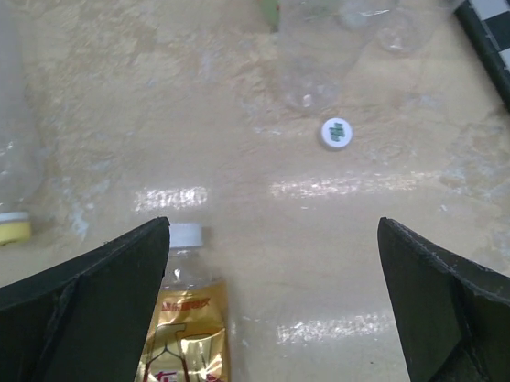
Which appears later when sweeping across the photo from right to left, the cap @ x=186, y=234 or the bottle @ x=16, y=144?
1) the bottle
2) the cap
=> 1
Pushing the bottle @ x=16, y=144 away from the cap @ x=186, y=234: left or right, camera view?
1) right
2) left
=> 2
